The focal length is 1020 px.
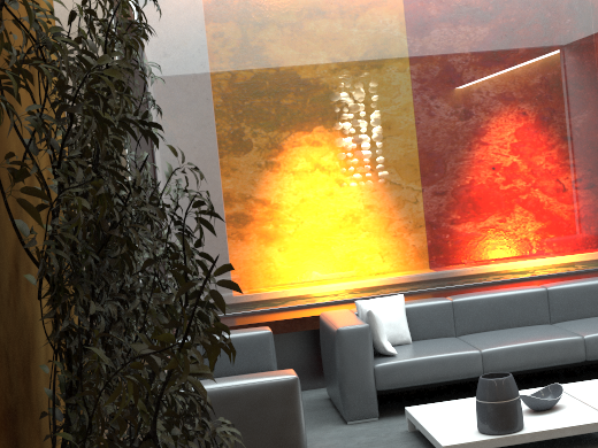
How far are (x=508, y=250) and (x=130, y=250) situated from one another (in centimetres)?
663

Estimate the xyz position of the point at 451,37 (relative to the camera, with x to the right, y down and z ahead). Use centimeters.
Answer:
(131, -161, 866)

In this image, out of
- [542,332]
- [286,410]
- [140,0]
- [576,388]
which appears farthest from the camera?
[140,0]

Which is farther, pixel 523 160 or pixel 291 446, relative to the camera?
pixel 523 160

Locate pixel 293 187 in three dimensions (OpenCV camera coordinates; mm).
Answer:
(-38, -304, 8565)

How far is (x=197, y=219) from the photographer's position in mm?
2784

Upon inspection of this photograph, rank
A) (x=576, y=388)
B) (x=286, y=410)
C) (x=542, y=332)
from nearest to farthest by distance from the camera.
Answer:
(x=286, y=410) → (x=576, y=388) → (x=542, y=332)

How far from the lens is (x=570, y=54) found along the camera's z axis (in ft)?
28.8

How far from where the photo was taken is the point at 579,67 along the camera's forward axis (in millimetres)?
8790

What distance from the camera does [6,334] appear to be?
2799 millimetres

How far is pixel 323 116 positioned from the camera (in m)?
8.57

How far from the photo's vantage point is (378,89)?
8608 millimetres

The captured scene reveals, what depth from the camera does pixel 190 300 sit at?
3.18 m

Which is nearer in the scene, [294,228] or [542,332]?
[542,332]

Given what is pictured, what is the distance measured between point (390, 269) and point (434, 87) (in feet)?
5.25

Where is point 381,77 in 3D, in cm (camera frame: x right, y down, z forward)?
(70, -125, 861)

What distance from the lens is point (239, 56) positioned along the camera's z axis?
8476 millimetres

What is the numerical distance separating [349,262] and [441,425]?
2803 millimetres

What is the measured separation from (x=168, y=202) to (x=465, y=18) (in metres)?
2.96

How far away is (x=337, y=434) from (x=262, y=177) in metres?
2.62

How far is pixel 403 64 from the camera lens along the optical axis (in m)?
8.62

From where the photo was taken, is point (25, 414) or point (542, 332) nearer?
point (25, 414)

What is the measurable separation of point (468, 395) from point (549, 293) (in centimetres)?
107
